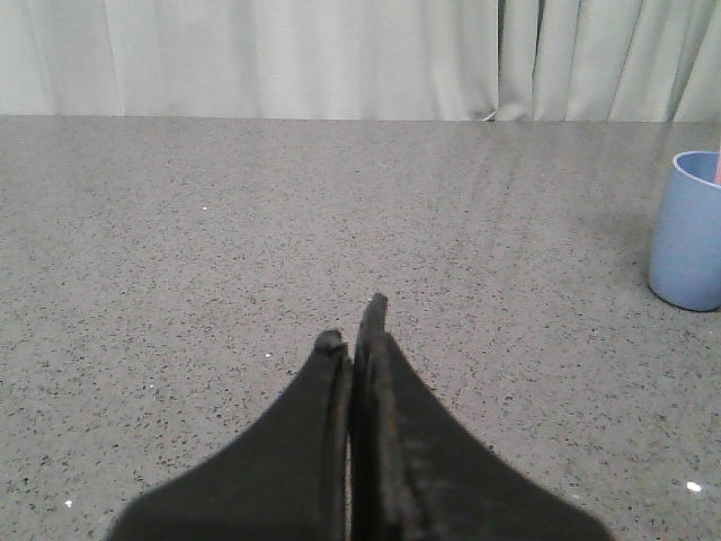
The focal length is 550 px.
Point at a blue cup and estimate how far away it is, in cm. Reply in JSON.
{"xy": [687, 231], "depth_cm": 39.5}
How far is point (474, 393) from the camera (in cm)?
34.2
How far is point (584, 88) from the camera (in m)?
0.814
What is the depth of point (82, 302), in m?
0.404
